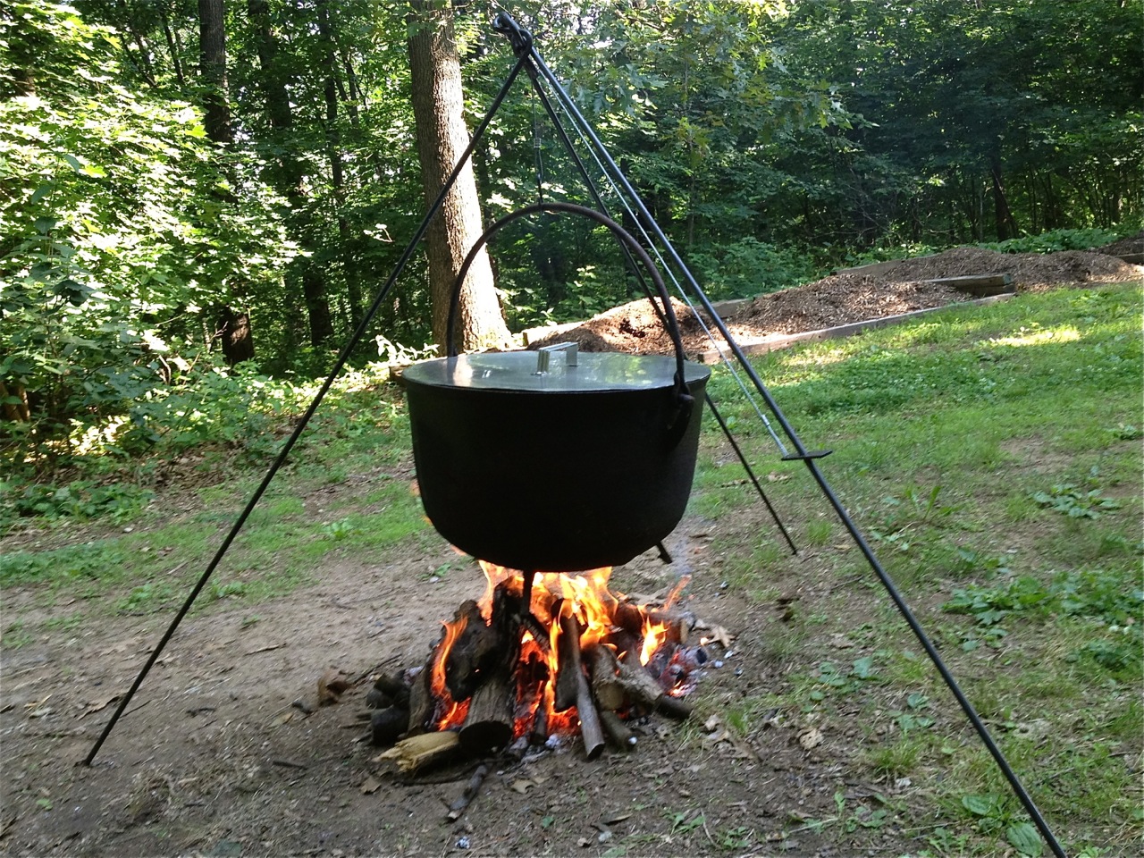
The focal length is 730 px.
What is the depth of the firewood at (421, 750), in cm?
223.0
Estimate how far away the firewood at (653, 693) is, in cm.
235.4
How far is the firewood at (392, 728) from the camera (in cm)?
240.2
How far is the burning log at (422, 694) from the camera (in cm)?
242.8
